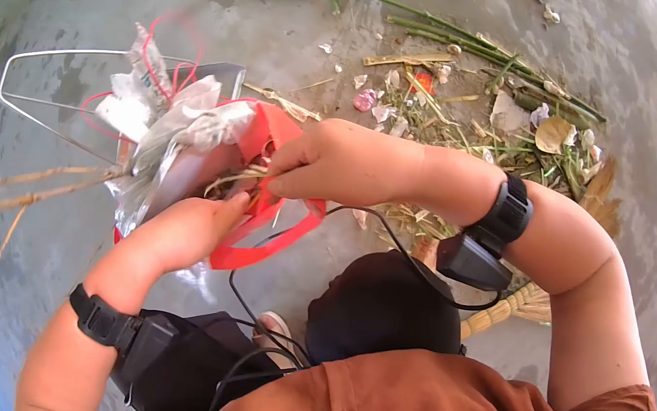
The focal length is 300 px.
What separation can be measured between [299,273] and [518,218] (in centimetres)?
58.9

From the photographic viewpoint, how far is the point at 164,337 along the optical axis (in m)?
0.206

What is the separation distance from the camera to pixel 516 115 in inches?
24.36

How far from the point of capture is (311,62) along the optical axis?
0.672 meters

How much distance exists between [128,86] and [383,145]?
0.986ft

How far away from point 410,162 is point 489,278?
115 millimetres

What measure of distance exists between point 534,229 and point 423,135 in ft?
1.631

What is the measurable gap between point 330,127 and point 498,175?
13.7cm

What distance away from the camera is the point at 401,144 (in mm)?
216

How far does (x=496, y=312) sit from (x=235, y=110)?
717 mm

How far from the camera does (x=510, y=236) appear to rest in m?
0.203

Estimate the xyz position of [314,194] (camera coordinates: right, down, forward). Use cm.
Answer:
(-1.1, -0.9, 23.0)

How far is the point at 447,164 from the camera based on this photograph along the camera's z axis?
204 millimetres

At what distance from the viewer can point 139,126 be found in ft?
0.848

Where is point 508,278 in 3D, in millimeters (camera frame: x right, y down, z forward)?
(153, 59, 213)

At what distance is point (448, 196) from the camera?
0.209m

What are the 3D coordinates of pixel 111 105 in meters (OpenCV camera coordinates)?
(-0.207, -0.101, 0.219)

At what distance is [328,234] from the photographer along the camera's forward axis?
27.75 inches
